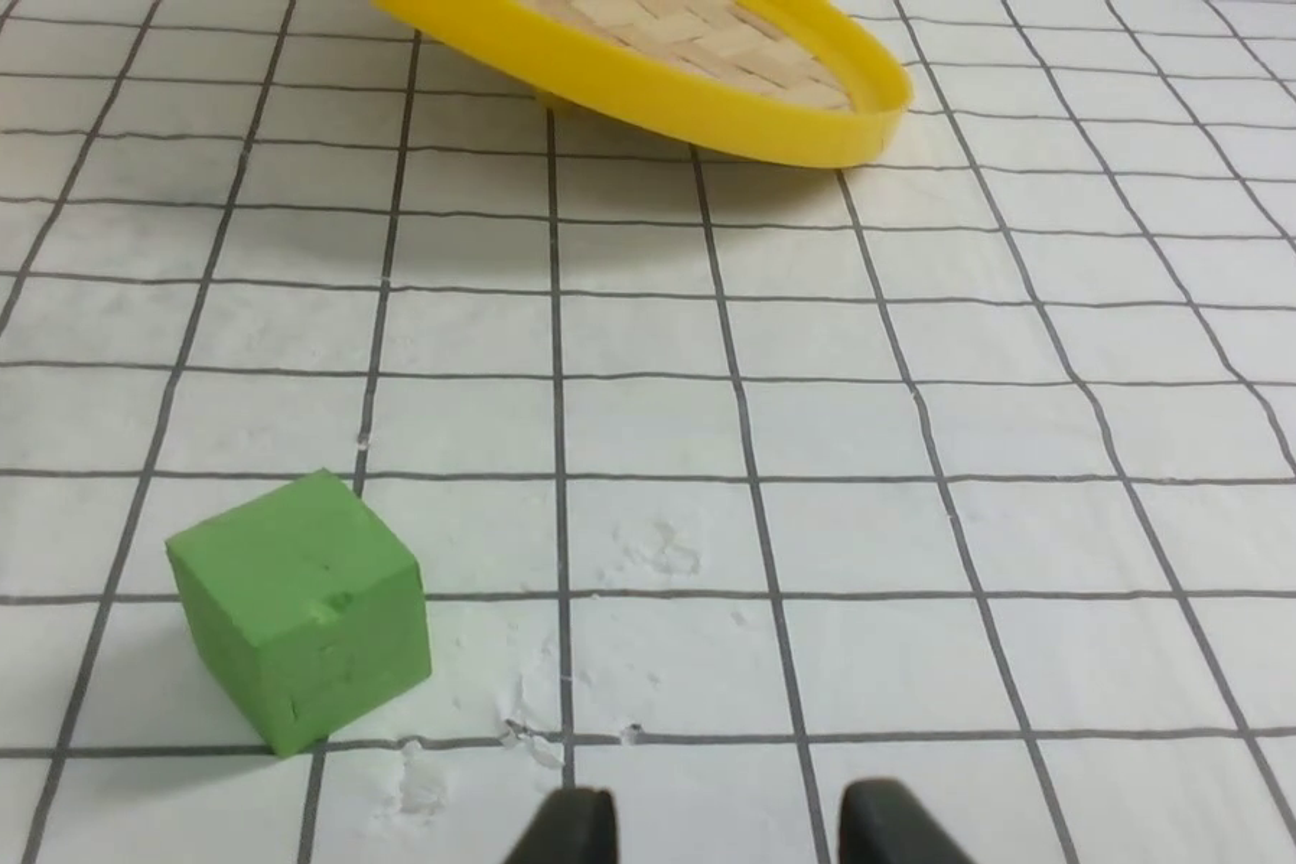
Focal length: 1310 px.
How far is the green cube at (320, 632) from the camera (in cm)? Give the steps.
True size: about 4.6 cm
Endpoints: (254, 499), (362, 715)
Size in pixels = sqrt((362 - 254)^2 + (715 - 499)^2) = 241 px
Depth = focal length * true size / size in pixels = 1310 * 4.6 / 241 = 25.0 cm
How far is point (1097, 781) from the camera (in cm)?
26.1
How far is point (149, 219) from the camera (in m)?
0.383
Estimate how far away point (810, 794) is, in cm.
25.4
